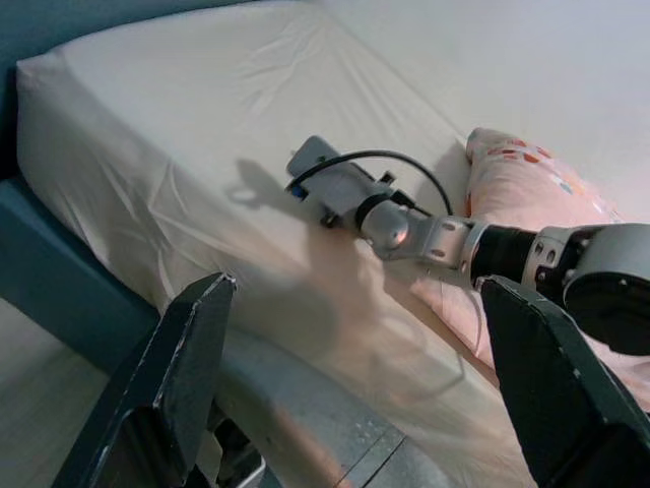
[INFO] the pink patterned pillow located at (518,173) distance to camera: 64.8 cm
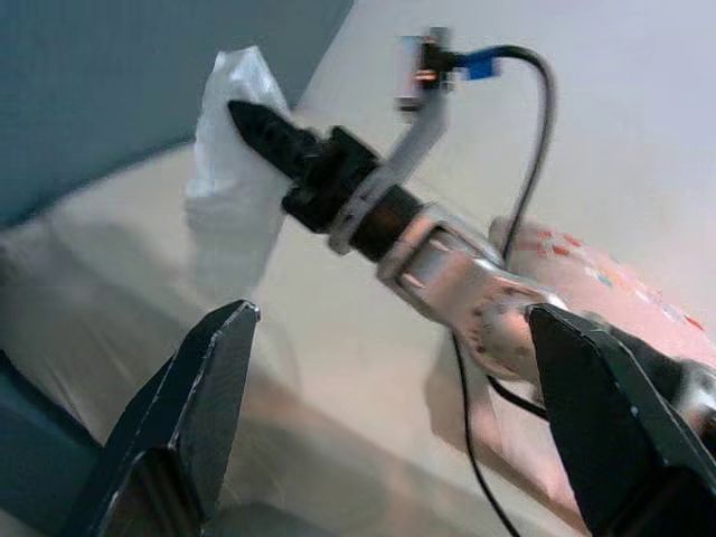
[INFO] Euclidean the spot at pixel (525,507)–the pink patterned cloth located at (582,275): 36.7 cm
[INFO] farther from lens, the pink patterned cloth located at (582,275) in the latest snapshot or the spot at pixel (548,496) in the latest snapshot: the pink patterned cloth located at (582,275) in the latest snapshot
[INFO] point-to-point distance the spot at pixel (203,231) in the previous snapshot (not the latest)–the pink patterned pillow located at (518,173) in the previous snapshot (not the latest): 49.5 cm
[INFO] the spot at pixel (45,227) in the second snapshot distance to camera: 39.2 cm
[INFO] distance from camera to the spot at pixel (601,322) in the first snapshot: 24.9 cm
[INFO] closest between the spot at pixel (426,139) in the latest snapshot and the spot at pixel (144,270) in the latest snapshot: the spot at pixel (426,139) in the latest snapshot
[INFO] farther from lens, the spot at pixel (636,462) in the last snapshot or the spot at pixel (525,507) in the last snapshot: the spot at pixel (525,507) in the last snapshot
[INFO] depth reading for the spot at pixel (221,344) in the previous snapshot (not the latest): 9.6 cm
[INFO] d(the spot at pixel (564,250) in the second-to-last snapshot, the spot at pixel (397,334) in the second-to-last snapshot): 18.6 cm
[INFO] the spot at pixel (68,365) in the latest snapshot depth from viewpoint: 37.0 cm
